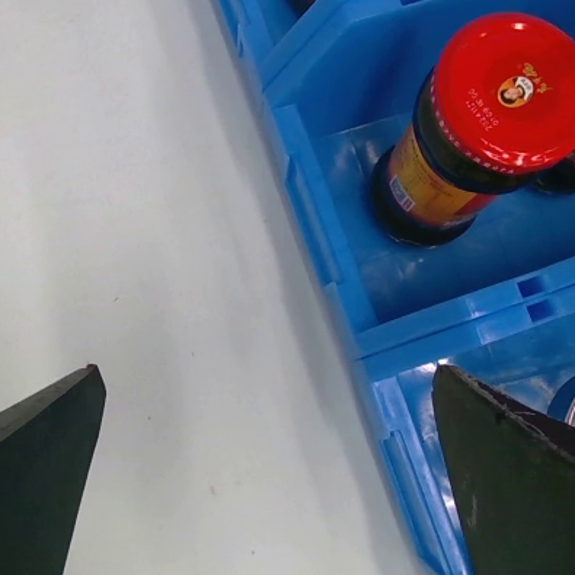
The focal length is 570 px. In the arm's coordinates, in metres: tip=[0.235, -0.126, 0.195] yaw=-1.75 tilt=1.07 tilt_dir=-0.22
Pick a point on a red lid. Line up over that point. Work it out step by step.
Red lid: pixel (511, 86)
Going straight down, the gripper lands at: (249, 404)
Gap right in the picture ≈ 0.101 m
Gap up in the picture ≈ 0.118 m
Picture right, in the arm's axes = (cos(yaw), sin(yaw)) = (cos(-1.75), sin(-1.75)) = (-0.178, -0.984)
Picture up, in the arm's axes = (-sin(yaw), cos(yaw)) = (0.984, -0.178)
Move = gap right × picture right + gap up × picture up = 0.101 × (-0.178, -0.984) + 0.118 × (0.984, -0.178) = (0.098, -0.120) m
New position = tip + move = (0.235, -0.126) + (0.098, -0.120) = (0.333, -0.246) m
Distance to move = √(0.098² + (-0.120)²) = 0.155 m
Lined up already (within 0.02 m)? 0.155 ≥ 0.02, so no
